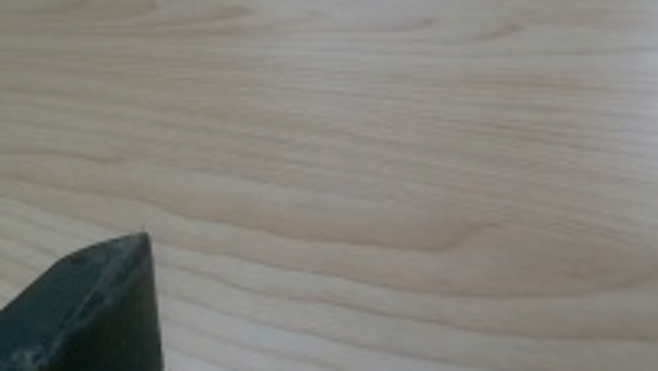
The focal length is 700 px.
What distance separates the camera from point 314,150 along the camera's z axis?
0.780 feet

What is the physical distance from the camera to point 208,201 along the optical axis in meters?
0.232

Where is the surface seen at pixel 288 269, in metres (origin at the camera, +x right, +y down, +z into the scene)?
(-0.011, 0.024, 0.203)

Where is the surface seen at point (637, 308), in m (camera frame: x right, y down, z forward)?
(0.077, 0.030, 0.168)

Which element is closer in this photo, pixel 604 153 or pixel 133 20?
pixel 604 153

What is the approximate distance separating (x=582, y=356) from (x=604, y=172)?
6.3cm

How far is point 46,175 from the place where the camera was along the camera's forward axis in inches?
10.31

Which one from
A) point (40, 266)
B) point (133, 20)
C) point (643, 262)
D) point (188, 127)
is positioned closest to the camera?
point (643, 262)

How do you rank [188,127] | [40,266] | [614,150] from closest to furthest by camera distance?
[614,150] < [40,266] < [188,127]

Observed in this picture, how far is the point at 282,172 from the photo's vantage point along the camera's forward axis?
23.4 cm

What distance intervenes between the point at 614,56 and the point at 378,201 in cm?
9.8

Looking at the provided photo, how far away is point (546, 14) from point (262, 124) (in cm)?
11.3

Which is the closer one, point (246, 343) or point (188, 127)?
point (246, 343)

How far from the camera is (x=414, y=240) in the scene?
20.0 centimetres

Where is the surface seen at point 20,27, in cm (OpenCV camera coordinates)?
(-14.6, -7.5, 34.9)

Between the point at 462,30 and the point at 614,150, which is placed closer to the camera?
the point at 614,150

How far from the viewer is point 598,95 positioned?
0.225 m

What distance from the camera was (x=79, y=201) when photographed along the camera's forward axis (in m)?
0.247

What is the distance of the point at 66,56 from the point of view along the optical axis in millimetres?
319

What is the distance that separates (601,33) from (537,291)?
11.5cm

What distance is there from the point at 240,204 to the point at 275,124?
0.038 metres

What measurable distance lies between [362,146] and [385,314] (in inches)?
2.67

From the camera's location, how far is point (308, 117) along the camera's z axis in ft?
0.823
